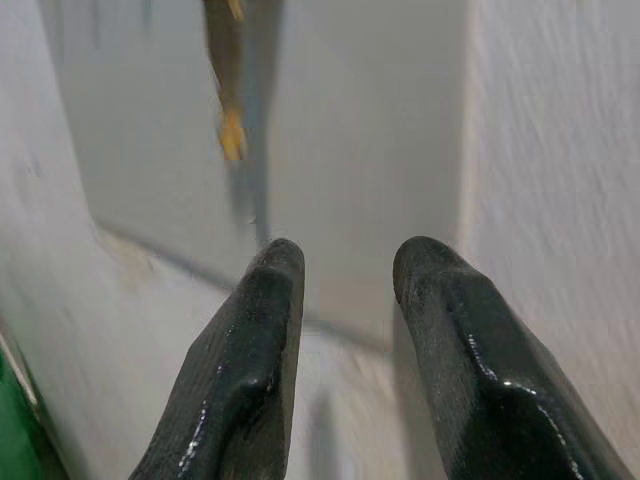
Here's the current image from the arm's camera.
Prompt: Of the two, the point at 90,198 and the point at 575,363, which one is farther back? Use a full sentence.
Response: Given the point at 90,198 and the point at 575,363, the farther one from the lens is the point at 90,198.

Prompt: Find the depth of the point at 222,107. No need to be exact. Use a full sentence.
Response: The distance between the lens and the point at 222,107 is 14 cm.

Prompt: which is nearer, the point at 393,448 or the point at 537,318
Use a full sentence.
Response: In the depth comparison of the point at 393,448 and the point at 537,318, the closer one is the point at 537,318.

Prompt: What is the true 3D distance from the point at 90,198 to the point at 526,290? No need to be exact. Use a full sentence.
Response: The point at 90,198 and the point at 526,290 are 28 cm apart.

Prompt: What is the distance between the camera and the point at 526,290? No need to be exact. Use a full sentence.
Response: The photo places the point at 526,290 at a depth of 9 cm.

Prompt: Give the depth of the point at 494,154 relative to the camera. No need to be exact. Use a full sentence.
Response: The depth of the point at 494,154 is 9 cm.

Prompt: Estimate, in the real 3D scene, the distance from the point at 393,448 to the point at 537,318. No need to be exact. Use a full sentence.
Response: The straight-line distance between the point at 393,448 and the point at 537,318 is 8 cm.

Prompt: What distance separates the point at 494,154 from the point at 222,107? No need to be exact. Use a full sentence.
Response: The point at 494,154 and the point at 222,107 are 9 cm apart.

